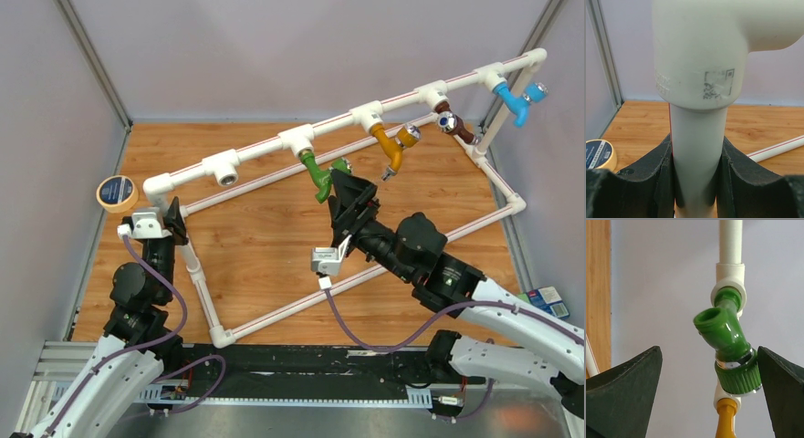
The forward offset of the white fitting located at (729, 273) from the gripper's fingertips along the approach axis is 10.7 centimetres.
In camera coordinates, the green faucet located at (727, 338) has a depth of 12.4 centimetres.
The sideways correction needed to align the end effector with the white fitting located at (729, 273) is 2.6 centimetres right.
